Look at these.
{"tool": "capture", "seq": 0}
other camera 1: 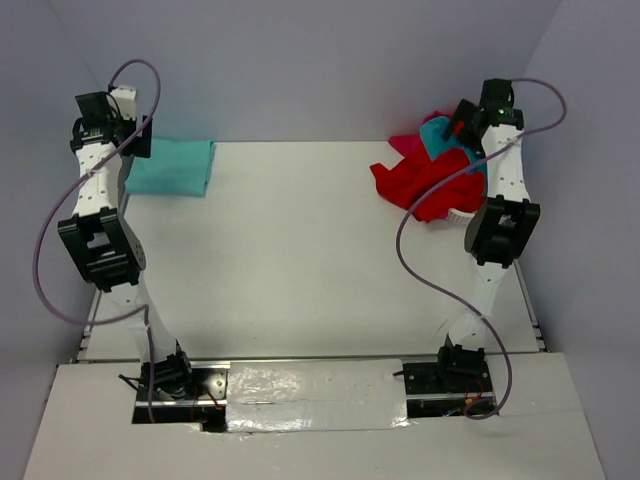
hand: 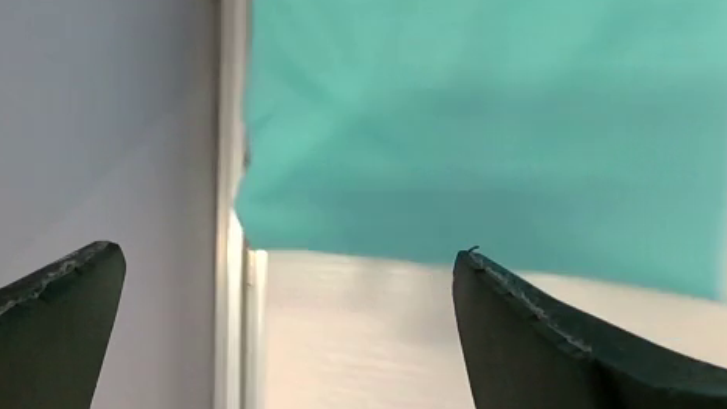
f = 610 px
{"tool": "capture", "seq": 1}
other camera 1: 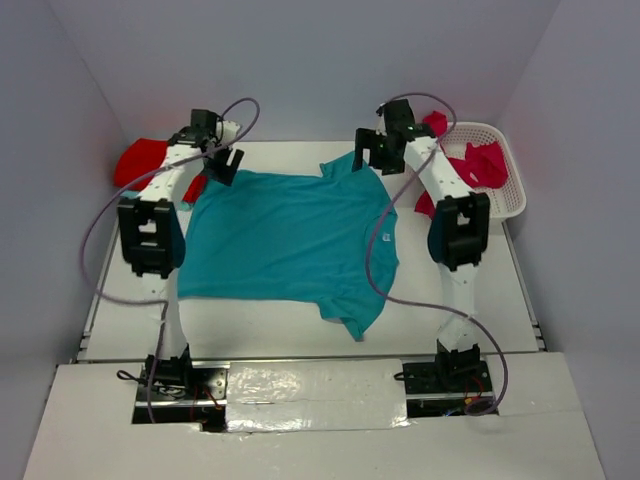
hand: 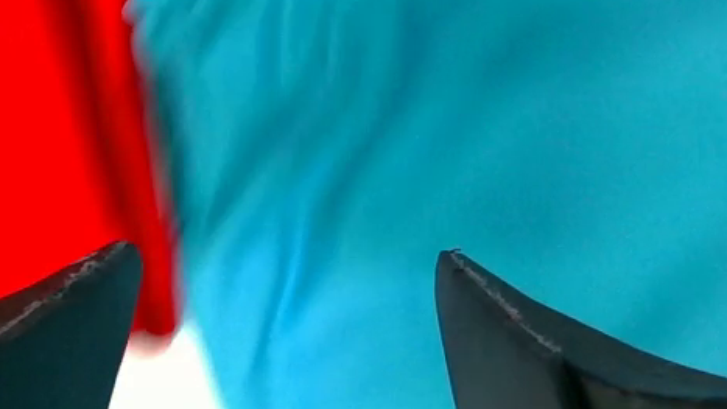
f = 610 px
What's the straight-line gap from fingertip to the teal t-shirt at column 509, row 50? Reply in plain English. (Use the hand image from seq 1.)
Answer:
0.112 m from the fingertips.
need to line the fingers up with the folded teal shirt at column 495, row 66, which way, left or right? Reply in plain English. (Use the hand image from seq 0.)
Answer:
Right, I think.
